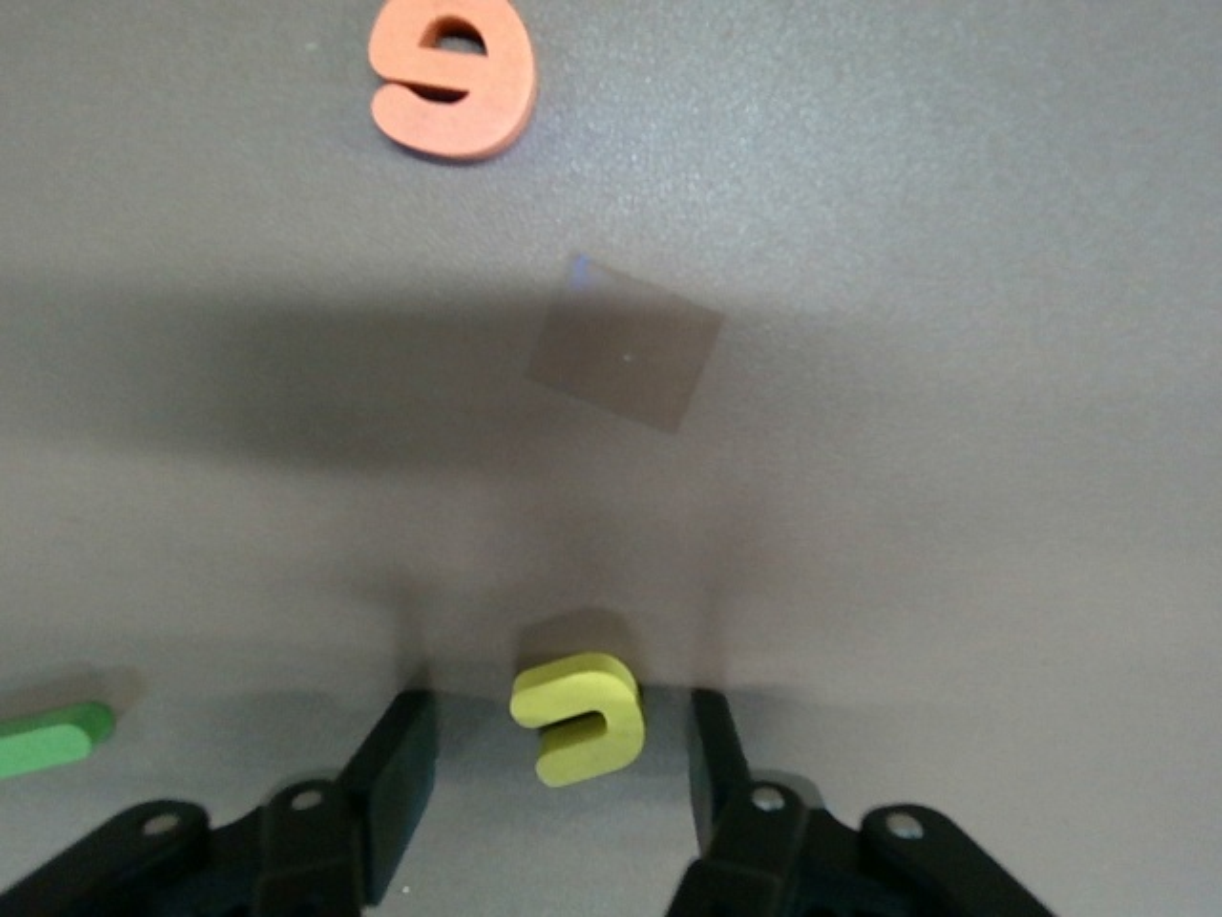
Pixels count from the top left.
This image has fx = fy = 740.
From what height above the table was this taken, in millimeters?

134 millimetres.

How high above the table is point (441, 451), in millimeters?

0 millimetres.

